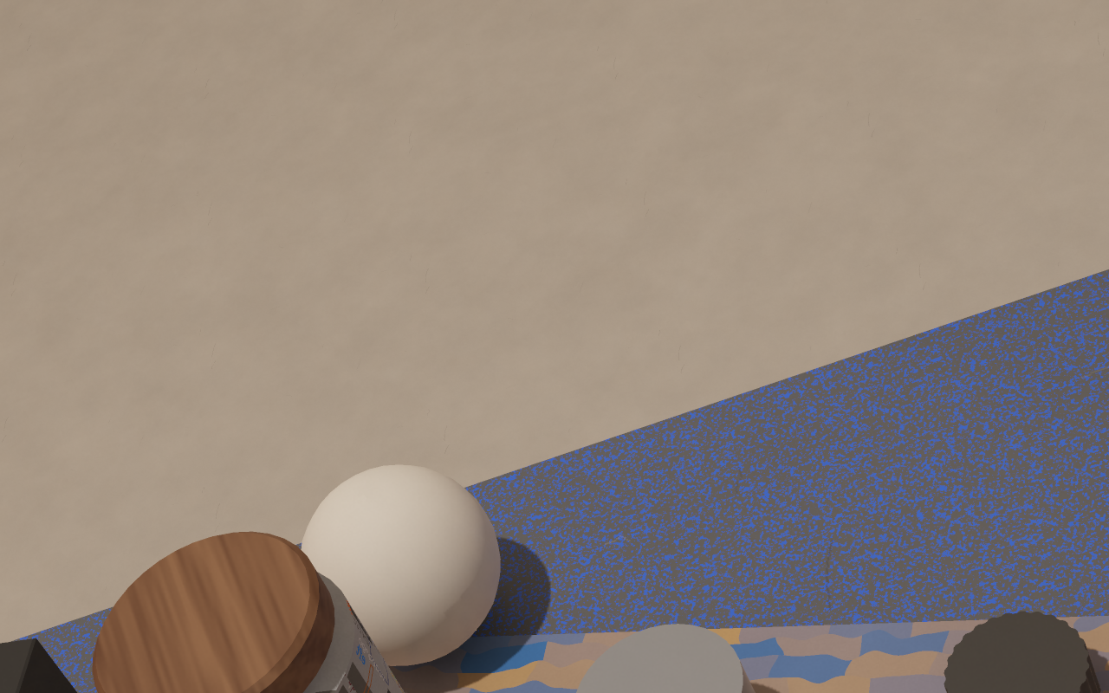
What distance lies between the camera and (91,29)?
2630 millimetres

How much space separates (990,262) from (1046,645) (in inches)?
47.02

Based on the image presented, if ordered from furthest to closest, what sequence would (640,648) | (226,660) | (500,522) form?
(500,522) > (640,648) > (226,660)

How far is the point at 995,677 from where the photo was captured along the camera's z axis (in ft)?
2.586

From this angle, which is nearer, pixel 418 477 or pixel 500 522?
pixel 418 477

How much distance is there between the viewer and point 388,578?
85.2 centimetres

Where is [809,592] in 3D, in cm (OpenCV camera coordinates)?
(8.3, 8.0, 86.2)

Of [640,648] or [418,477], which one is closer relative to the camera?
[640,648]

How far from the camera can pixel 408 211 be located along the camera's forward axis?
224.6 cm

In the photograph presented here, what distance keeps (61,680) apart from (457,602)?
148mm

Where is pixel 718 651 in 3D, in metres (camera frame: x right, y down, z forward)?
(0.050, 0.092, 0.805)

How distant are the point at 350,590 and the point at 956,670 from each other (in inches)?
7.72

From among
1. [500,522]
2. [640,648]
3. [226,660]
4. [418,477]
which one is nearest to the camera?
[226,660]

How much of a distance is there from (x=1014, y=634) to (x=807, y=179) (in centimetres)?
132.1

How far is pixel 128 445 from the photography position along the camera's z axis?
2156 millimetres

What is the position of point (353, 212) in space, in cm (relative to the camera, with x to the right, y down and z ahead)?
(-17.2, -11.4, 227.2)

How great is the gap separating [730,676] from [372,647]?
113 millimetres

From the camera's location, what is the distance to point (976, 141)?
2.061 metres

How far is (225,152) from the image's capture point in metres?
2.401

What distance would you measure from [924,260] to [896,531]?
3.737ft

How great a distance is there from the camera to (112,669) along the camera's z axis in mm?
733

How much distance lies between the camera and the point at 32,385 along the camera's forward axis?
2.256 metres

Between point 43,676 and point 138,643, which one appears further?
point 43,676
